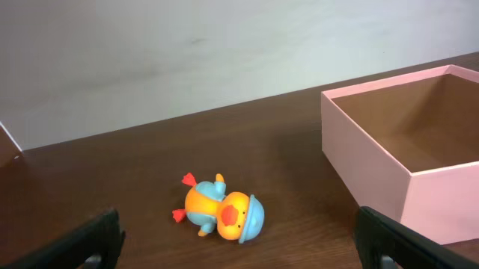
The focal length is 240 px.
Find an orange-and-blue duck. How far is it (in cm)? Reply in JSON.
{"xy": [232, 212], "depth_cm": 26.9}
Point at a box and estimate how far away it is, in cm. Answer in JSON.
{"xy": [401, 119], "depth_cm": 36.3}
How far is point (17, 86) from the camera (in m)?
0.56
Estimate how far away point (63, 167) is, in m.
0.52
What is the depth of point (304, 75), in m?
0.61
